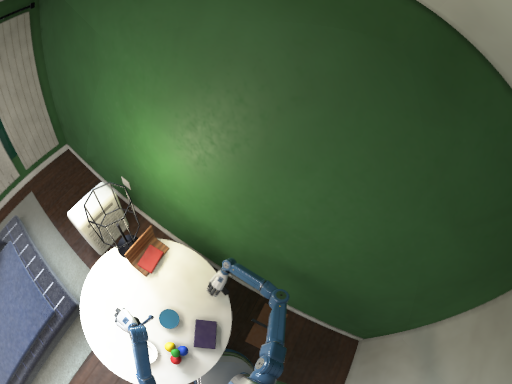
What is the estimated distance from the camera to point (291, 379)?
1757 millimetres

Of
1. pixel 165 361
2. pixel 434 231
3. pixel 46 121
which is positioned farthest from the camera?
pixel 46 121

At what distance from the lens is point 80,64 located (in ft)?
4.102

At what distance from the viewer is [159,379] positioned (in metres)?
1.023

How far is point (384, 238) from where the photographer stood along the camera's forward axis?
40.60 inches

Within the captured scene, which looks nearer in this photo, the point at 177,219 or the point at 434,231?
the point at 434,231

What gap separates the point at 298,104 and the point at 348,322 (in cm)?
226.0

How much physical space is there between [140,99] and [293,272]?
1.726 m

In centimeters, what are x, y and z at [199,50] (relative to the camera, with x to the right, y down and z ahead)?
(-25.9, -64.8, 82.8)

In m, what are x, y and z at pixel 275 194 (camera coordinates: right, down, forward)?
(0.108, 0.014, 1.207)

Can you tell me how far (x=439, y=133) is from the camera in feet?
1.942

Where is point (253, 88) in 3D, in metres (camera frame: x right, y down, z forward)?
(-0.011, -0.441, 0.856)

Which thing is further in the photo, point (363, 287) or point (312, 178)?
point (363, 287)

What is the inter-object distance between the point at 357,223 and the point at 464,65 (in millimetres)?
904

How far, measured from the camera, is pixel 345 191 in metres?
0.976

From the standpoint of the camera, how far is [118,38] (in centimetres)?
93.7

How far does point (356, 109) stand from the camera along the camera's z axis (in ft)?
2.354

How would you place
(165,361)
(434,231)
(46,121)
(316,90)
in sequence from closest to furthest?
(316,90) → (434,231) → (165,361) → (46,121)

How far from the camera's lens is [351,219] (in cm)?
106.4

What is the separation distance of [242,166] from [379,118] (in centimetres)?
74.0

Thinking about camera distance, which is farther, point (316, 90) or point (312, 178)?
point (312, 178)

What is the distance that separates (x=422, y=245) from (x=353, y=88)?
908 mm

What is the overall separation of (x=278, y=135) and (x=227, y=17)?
1.877 ft
